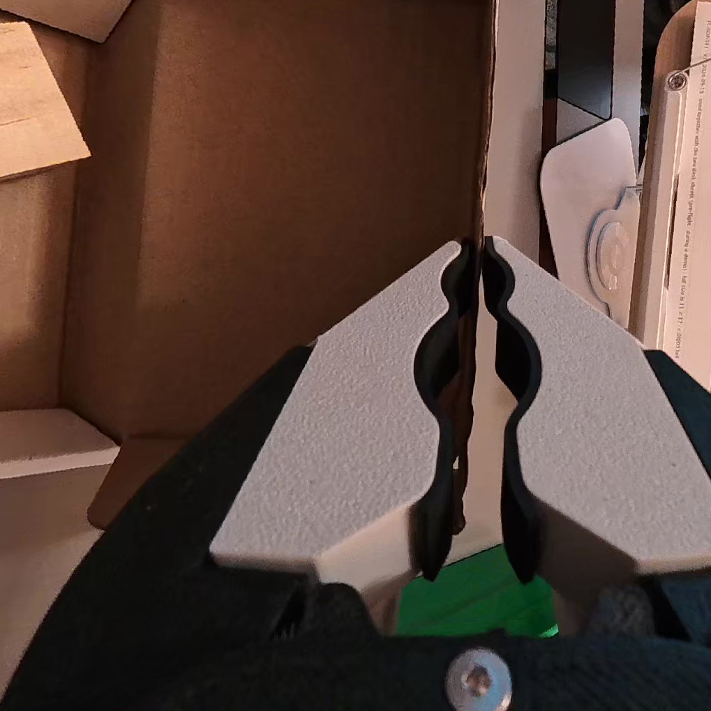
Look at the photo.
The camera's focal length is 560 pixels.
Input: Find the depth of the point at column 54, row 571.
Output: In camera coordinates, the point at column 54, row 571 has a depth of 242 mm.
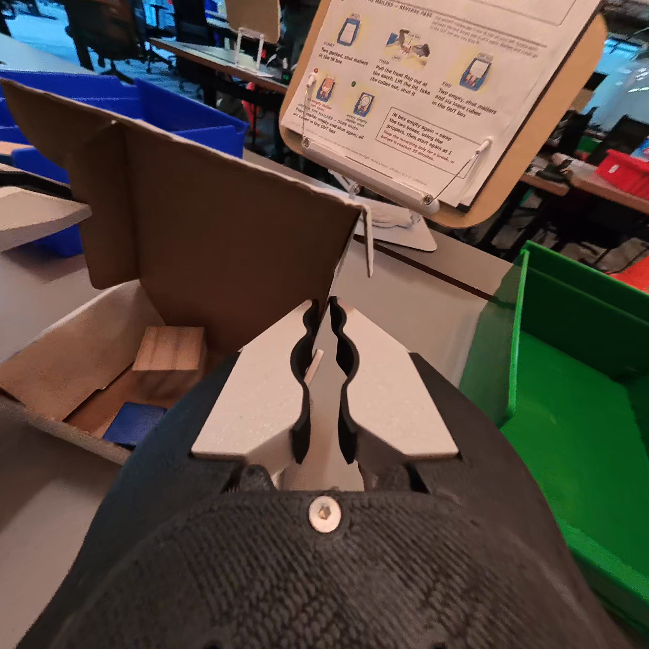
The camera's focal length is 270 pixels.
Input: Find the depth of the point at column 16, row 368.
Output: In camera coordinates, the point at column 16, row 368 has a depth of 148 mm.
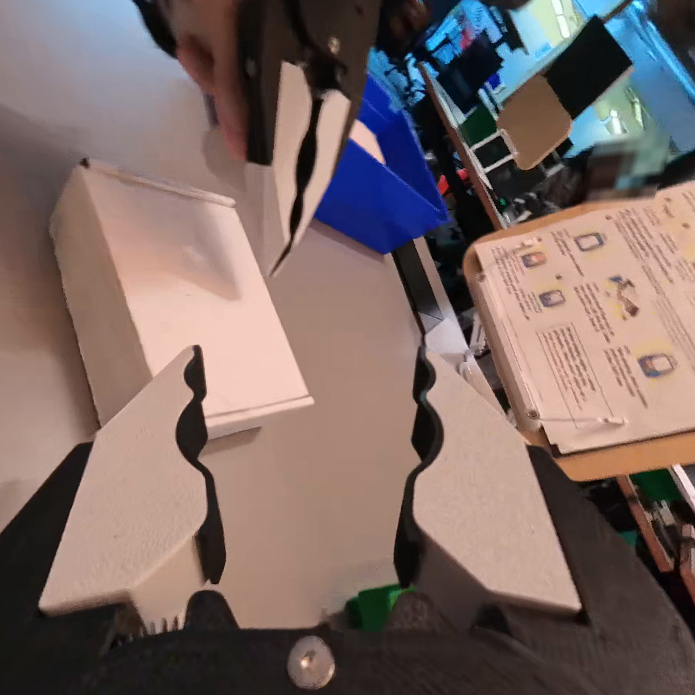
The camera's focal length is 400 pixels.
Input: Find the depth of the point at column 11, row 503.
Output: In camera coordinates, the point at column 11, row 503 has a depth of 157 mm.
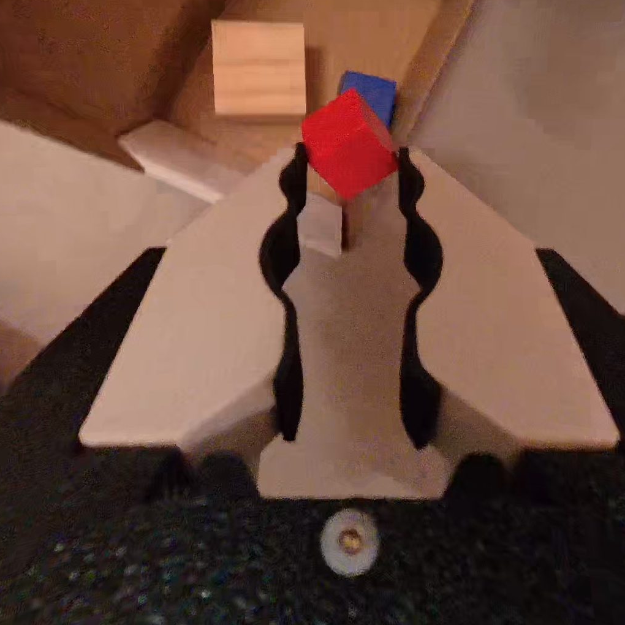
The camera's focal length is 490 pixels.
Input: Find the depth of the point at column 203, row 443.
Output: In camera coordinates, the point at column 203, row 443 has a depth of 70 mm.
